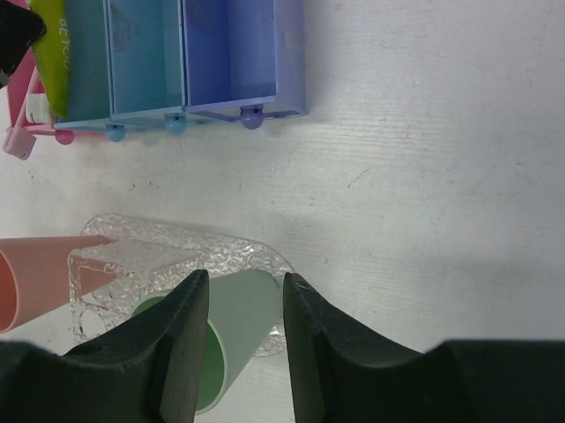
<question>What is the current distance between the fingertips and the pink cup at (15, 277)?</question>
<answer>26.7 centimetres</answer>
